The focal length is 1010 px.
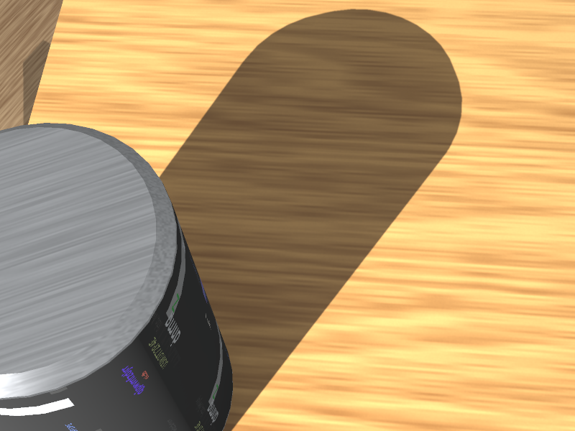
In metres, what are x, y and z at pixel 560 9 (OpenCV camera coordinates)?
(0.107, -0.081, 0.397)

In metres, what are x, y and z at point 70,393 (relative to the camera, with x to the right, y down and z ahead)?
(-0.050, 0.041, 0.230)

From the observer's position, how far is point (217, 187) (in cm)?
37.1

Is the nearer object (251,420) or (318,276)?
(251,420)

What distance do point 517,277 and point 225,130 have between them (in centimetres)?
12.2

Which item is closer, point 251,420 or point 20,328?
point 20,328

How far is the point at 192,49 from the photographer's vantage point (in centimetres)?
40.3

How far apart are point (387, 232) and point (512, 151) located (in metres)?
0.056

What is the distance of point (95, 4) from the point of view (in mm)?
419

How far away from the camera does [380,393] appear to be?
328 mm

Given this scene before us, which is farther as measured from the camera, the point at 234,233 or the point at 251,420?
the point at 234,233

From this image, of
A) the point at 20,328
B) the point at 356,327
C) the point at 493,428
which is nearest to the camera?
the point at 20,328

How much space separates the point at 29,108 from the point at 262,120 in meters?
1.668

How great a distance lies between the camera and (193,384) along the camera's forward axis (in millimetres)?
278

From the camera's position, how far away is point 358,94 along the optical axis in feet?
1.266

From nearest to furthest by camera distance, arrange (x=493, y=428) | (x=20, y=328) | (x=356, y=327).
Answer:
(x=20, y=328)
(x=493, y=428)
(x=356, y=327)

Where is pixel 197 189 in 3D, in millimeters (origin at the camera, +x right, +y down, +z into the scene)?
(-33, -9, 371)

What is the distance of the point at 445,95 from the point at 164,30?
0.117 meters

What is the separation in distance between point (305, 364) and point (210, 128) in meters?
0.102

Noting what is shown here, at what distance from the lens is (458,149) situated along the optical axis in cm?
37.0

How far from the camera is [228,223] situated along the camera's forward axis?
0.363 meters

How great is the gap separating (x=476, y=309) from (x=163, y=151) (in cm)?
13.1

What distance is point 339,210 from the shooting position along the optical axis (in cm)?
36.2
